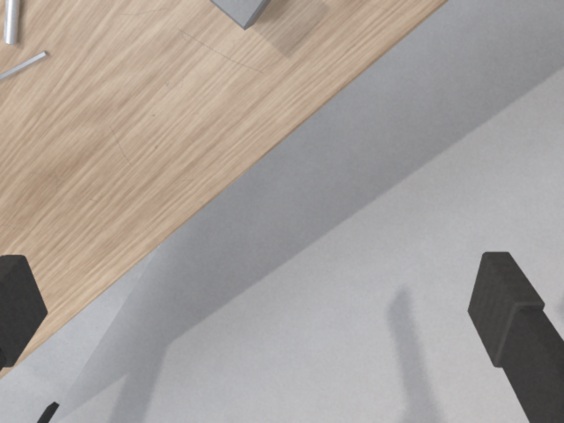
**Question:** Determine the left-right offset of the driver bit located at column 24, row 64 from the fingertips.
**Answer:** 153mm left

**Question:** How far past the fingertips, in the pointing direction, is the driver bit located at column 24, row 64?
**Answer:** 191mm

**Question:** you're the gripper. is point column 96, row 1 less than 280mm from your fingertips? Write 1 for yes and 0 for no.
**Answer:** 1

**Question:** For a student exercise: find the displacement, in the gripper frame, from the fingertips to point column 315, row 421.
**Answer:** 28mm right, then 202mm down, then 98mm forward

